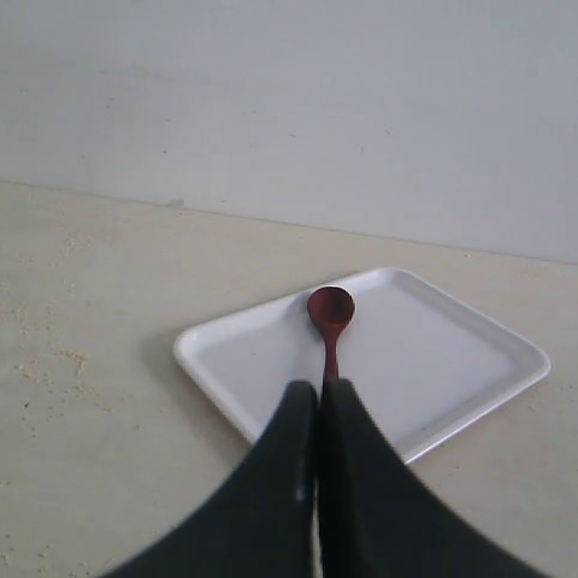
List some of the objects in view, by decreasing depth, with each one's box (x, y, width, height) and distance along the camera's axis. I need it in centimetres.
- dark red spoon: [307, 287, 48, 94], 52.1 cm
- white tray: [173, 269, 377, 193], 48.4 cm

